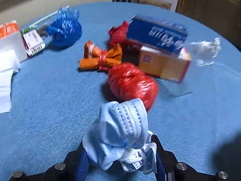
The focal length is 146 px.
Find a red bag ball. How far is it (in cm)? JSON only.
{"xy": [131, 83], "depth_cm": 16.7}
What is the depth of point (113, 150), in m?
0.09
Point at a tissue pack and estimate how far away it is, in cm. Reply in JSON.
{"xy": [3, 39], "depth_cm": 18.9}
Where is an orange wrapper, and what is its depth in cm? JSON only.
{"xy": [100, 57], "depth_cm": 22.5}
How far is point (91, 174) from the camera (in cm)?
13.6
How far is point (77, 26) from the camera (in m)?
0.27
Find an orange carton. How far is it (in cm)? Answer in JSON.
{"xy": [164, 64], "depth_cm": 21.9}
